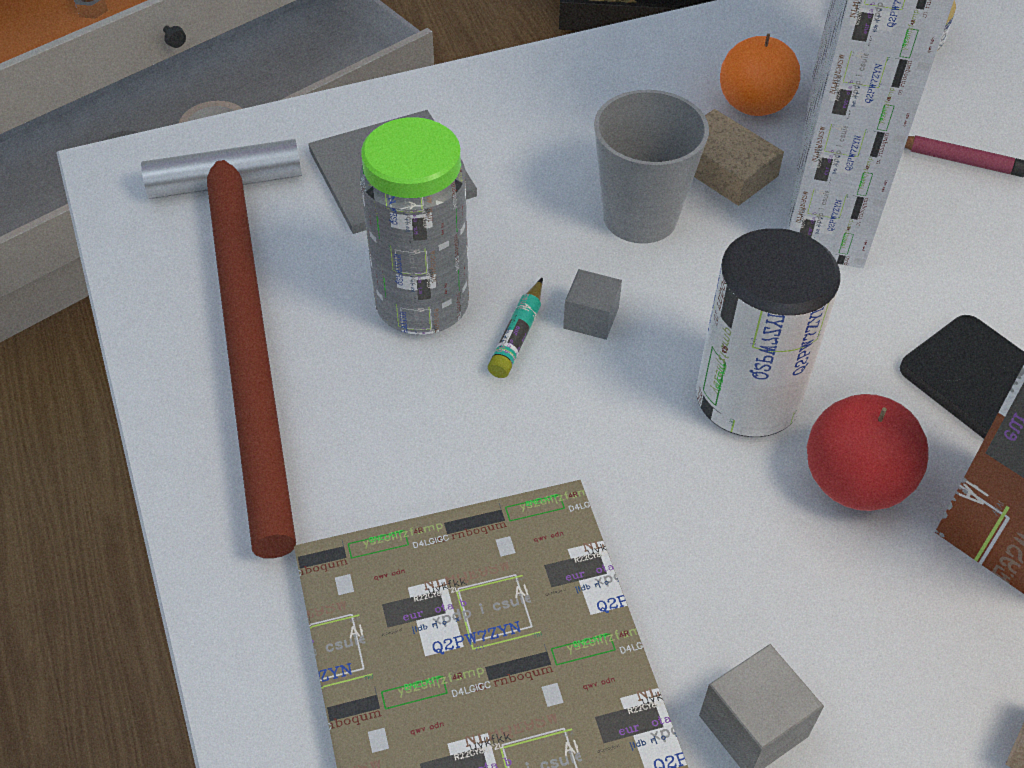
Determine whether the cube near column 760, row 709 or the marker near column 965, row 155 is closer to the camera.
the cube
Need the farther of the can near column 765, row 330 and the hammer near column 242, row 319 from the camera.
the hammer
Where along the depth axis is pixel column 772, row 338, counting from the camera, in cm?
68.0cm
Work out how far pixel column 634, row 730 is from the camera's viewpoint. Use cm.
62.7cm
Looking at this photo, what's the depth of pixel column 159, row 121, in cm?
182.5cm
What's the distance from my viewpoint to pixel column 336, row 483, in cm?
73.5cm
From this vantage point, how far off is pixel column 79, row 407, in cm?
176.9cm
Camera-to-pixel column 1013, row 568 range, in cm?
68.5cm
